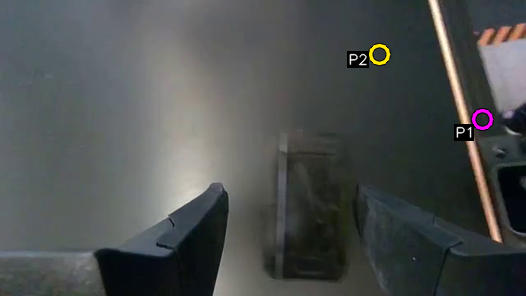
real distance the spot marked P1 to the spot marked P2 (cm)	8.3
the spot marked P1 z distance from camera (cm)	18.3
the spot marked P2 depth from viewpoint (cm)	19.4
